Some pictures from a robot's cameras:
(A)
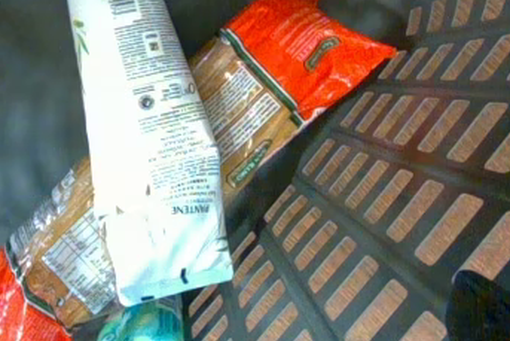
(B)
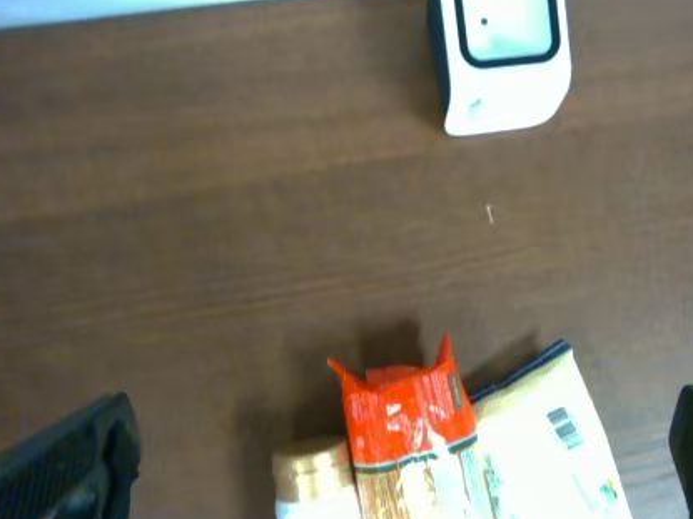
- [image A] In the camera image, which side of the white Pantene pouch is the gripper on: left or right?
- right
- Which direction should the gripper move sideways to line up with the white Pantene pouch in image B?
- right
